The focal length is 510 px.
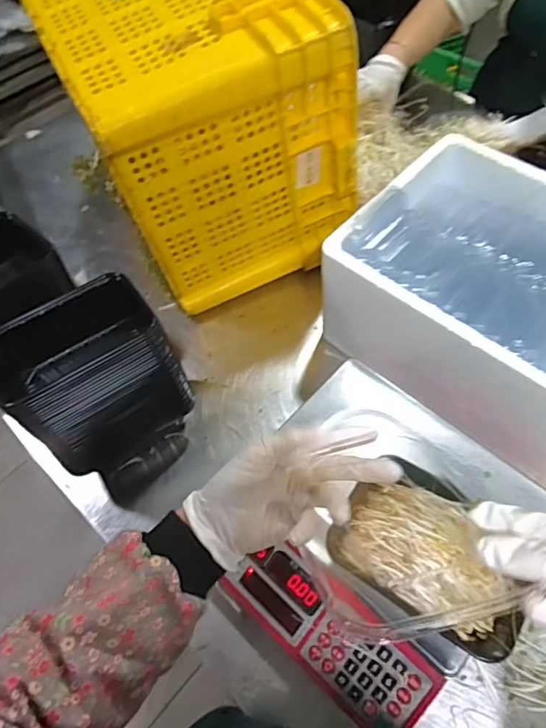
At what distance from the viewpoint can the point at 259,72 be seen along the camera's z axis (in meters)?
0.557

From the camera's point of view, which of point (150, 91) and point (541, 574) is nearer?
point (541, 574)

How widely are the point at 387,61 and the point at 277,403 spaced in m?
0.652

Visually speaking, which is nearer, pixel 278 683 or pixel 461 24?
pixel 278 683

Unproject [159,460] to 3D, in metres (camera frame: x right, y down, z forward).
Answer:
(-0.161, 0.138, 0.740)

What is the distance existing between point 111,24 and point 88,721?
71.6 centimetres

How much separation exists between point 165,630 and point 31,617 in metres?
0.093

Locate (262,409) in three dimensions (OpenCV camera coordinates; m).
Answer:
(-0.014, 0.067, 0.748)

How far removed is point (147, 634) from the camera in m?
0.357

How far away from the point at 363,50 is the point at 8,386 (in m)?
0.908

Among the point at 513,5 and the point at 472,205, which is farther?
the point at 513,5

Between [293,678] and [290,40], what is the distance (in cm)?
70.1

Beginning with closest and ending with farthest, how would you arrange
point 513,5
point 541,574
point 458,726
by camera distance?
point 541,574 → point 458,726 → point 513,5

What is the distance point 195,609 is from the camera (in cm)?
37.0

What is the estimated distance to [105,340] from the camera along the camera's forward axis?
657 millimetres

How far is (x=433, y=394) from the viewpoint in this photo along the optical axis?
0.664 meters

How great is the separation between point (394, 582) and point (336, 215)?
21.67 inches

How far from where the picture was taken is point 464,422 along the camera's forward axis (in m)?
0.653

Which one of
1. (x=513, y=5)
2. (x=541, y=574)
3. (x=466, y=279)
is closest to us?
(x=541, y=574)

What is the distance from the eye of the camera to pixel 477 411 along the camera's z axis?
2.066 feet

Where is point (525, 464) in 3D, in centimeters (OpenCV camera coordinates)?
(32.1, 12.8, 62.6)

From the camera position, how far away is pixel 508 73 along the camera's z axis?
994mm

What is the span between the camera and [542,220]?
0.693m
